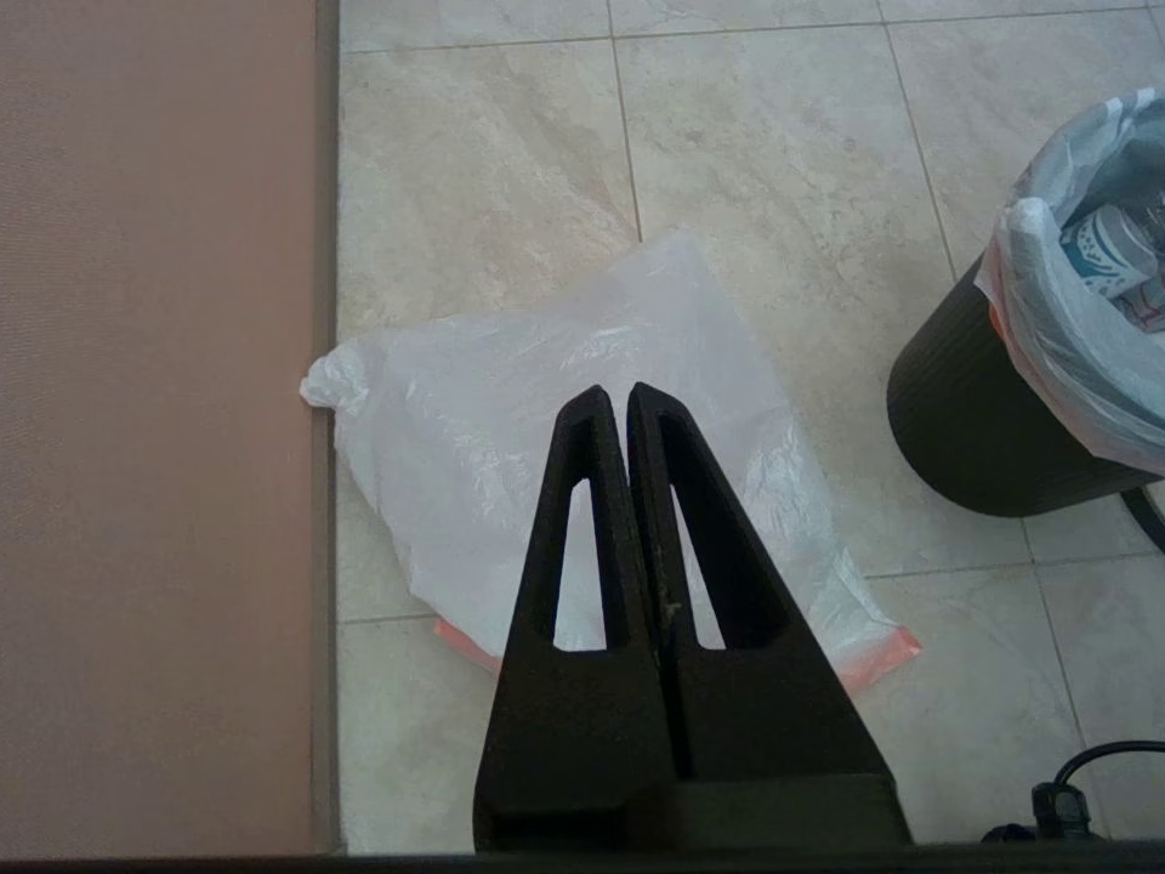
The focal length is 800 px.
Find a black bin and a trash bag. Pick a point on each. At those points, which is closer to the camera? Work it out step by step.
Black bin: pixel (989, 447), depth ~ 59.2 cm
Trash bag: pixel (1129, 402), depth ~ 44.0 cm
Comparison: 44.0 < 59.2
Closer: trash bag
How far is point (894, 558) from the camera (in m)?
0.692
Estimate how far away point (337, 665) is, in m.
0.661
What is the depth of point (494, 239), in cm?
79.4
